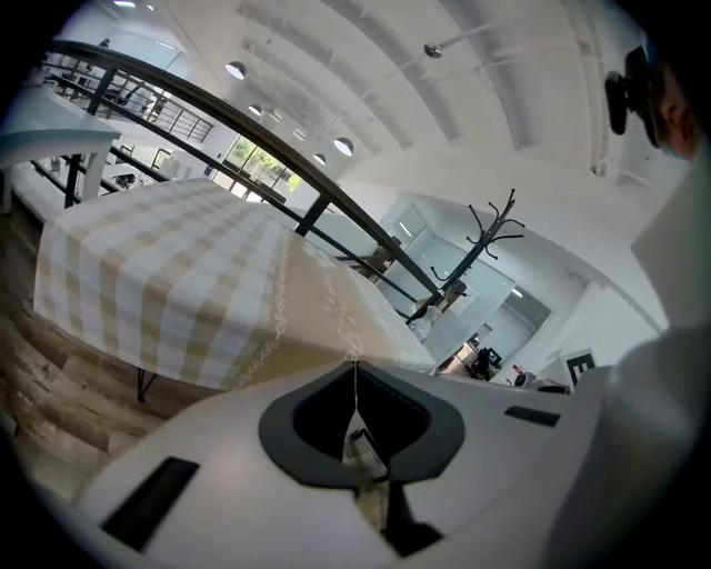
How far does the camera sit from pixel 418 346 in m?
0.630

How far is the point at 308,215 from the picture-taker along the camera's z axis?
781 millimetres

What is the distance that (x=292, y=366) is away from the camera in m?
0.261

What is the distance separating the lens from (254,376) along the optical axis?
0.776 feet
